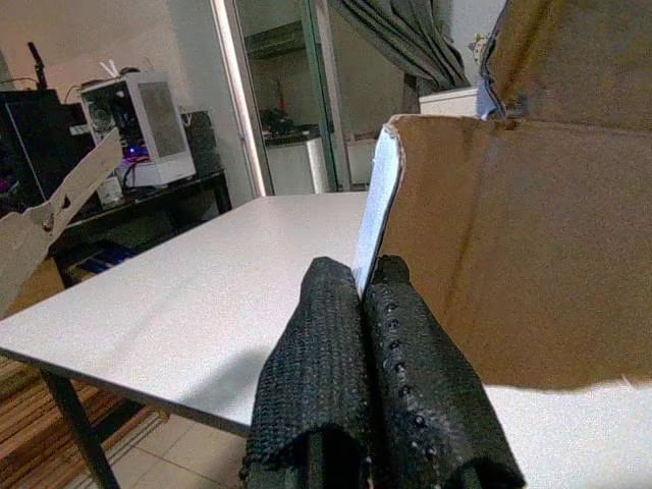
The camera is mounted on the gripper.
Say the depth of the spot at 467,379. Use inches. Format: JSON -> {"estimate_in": 2.4}
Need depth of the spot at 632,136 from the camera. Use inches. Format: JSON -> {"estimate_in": 5.4}
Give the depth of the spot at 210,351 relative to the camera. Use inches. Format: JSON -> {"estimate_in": 17.8}
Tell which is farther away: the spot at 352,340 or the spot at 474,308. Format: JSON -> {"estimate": "spot at 474,308"}
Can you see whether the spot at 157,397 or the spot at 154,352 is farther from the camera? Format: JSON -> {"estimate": "spot at 154,352"}
